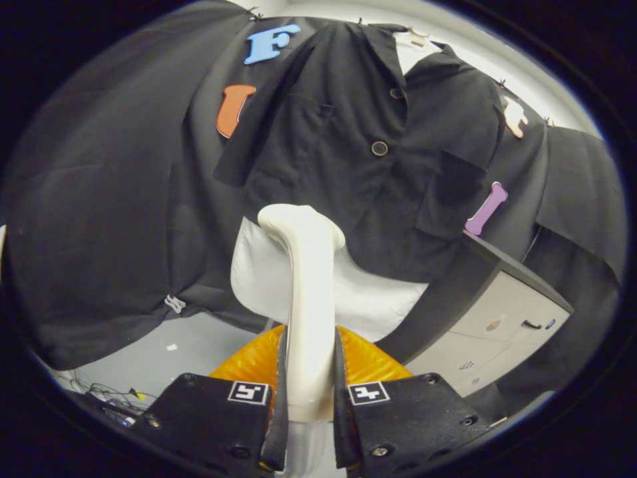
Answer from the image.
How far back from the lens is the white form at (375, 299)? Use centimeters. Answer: Looks like 32.7 centimeters.
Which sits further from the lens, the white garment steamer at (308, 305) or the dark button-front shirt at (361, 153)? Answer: The dark button-front shirt lies farther out.
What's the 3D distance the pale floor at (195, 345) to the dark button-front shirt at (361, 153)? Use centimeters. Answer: Estimated: 128.7 centimeters.
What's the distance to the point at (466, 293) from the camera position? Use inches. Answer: I'd say 10.9 inches.
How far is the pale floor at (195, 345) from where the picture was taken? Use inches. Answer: The pale floor at (195, 345) sits about 36.7 inches away.
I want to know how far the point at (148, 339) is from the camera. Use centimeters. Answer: I'd say 79.8 centimeters.
